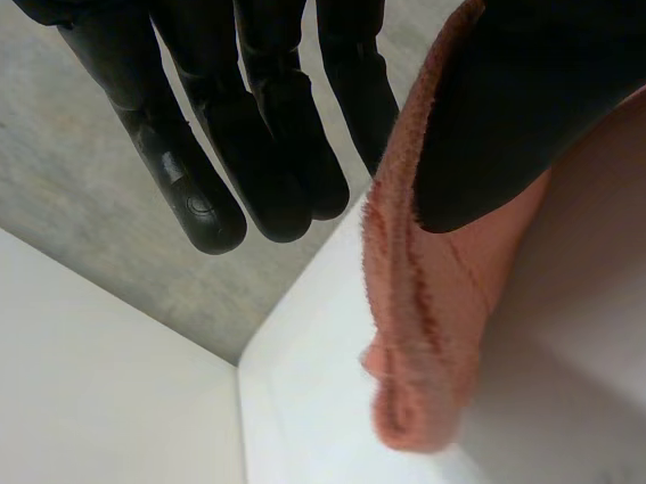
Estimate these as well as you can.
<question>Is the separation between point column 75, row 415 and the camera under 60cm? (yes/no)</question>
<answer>Yes</answer>
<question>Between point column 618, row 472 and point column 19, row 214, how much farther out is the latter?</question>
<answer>About 44.6cm</answer>
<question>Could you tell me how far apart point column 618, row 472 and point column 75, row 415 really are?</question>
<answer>About 45.0cm</answer>
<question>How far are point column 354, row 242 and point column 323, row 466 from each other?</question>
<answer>About 33.6cm</answer>
